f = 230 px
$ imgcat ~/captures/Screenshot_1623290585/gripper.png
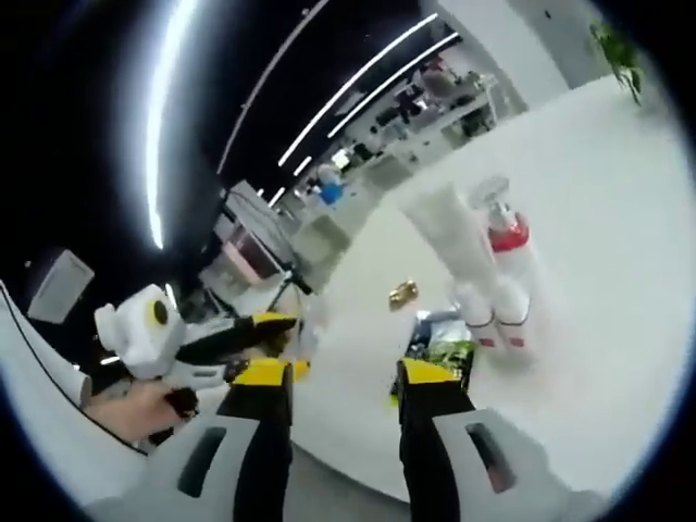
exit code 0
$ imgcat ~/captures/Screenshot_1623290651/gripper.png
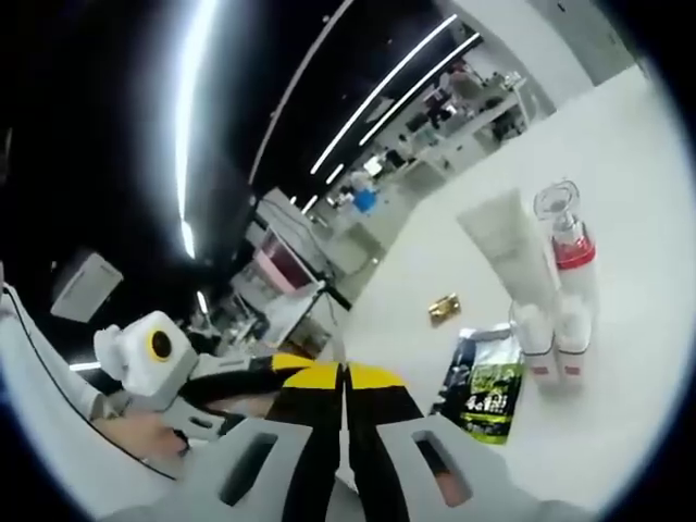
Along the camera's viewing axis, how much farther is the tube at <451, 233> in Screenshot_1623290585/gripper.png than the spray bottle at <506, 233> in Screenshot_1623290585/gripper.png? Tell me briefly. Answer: 4 centimeters, approximately.
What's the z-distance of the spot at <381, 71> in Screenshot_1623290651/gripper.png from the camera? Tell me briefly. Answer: I'd estimate 320 centimeters.
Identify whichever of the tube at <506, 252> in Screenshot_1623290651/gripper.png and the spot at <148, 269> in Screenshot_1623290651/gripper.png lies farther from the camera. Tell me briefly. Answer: The spot at <148, 269> in Screenshot_1623290651/gripper.png is deeper.
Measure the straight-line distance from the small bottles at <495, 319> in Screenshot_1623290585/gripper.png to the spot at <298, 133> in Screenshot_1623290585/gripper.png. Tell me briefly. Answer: Estimated: 527 centimeters.
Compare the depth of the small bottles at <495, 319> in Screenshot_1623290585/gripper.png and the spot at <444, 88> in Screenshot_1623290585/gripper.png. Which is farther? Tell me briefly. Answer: The spot at <444, 88> in Screenshot_1623290585/gripper.png is deeper.
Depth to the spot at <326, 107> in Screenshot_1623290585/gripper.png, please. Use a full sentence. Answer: The camera is 400 centimeters from the spot at <326, 107> in Screenshot_1623290585/gripper.png.
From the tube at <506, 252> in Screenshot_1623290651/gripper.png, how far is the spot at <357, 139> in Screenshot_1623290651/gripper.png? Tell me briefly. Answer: I'd say 537 centimeters.
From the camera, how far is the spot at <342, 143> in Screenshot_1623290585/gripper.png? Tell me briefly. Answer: Roughly 467 centimeters from the viewpoint.
